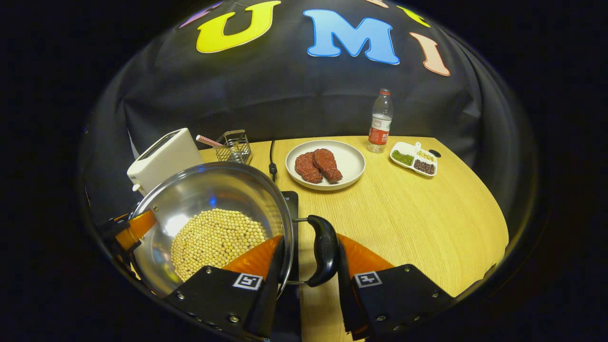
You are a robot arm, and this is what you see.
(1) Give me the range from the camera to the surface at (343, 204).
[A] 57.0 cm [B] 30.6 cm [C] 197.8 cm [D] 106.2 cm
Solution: [B]
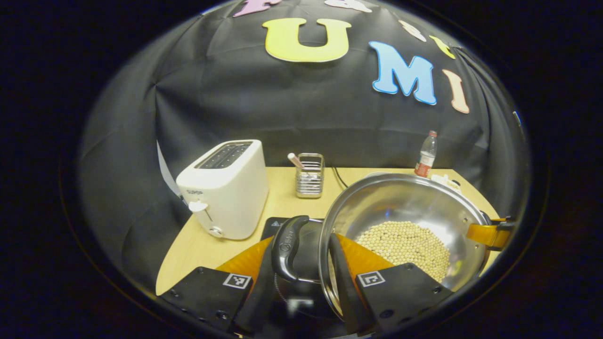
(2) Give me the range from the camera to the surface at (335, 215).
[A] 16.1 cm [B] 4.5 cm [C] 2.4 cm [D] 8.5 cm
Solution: [A]
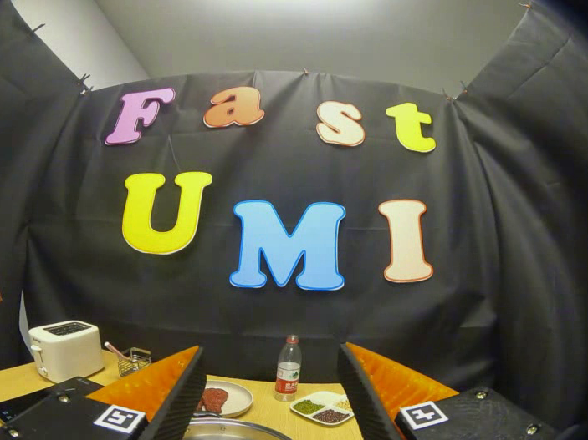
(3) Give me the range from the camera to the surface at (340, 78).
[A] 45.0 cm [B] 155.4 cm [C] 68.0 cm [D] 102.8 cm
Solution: [D]
